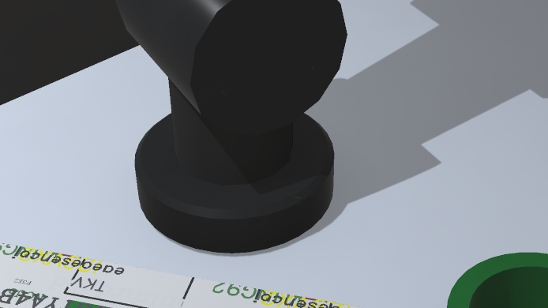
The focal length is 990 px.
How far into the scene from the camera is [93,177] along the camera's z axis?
667 millimetres

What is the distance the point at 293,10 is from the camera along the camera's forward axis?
0.527m

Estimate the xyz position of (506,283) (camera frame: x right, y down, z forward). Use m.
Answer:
(0.124, 0.069, 0.529)

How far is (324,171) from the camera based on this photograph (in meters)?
0.614

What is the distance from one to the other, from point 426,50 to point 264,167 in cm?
24.5

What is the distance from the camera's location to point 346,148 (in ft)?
2.257

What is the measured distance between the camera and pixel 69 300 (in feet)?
1.634

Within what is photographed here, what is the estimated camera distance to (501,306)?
539mm

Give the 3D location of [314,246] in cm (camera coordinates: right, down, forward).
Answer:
(2.5, 5.7, 61.0)

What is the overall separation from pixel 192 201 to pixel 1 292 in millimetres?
132

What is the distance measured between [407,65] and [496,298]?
28.1 cm

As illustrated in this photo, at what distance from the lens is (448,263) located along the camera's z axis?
23.45 inches

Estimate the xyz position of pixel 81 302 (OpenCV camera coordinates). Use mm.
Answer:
(-96, 75, 497)

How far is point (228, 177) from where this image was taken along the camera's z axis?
0.599 metres

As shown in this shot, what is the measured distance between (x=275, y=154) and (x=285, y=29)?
0.098 m

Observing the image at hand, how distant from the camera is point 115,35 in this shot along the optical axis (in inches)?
37.69
